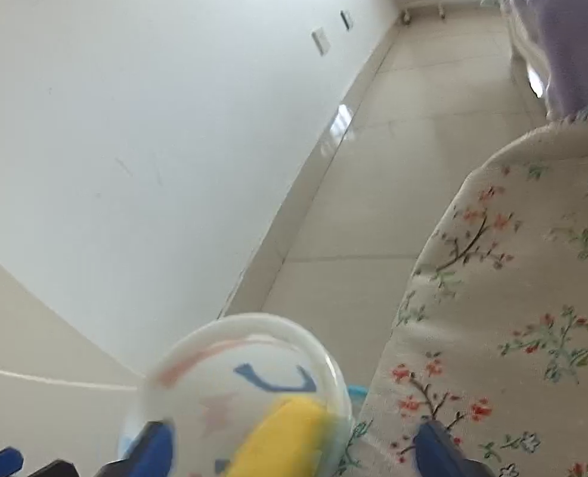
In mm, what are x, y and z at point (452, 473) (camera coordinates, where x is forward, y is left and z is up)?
(73, -41, -57)

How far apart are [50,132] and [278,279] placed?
1.760 ft

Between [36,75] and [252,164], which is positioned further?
[252,164]

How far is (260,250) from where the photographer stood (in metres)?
0.77

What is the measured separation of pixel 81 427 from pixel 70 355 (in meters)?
0.08

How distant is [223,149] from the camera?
70.2 cm

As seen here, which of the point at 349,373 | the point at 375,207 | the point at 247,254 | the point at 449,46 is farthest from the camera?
the point at 449,46

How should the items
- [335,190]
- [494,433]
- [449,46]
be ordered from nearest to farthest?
1. [494,433]
2. [335,190]
3. [449,46]

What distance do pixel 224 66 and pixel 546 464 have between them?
81.2 cm

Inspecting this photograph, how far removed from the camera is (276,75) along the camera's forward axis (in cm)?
88.7

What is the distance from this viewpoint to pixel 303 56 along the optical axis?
3.336ft

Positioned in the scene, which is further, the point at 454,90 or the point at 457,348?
the point at 454,90

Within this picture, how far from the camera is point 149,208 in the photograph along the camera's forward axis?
547mm

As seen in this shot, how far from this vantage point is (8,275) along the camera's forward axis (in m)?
0.27

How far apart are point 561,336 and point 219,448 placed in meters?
0.32

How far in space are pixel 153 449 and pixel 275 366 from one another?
0.22 metres

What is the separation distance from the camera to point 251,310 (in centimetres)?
71.6

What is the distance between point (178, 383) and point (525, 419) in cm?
26.5

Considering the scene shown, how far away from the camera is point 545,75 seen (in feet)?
2.67

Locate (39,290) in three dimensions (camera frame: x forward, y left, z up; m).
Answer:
(0.379, 0.319, -0.045)

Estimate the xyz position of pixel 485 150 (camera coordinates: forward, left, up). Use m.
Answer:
(0.831, -0.476, 0.248)

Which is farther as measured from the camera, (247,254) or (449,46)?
(449,46)

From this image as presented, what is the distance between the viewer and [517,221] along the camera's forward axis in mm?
198
